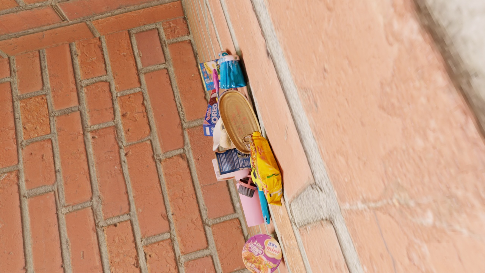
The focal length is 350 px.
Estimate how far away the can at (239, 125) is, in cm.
78.0
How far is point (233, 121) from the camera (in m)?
0.862
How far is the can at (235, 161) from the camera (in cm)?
110.4
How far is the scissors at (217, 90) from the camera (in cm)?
84.9
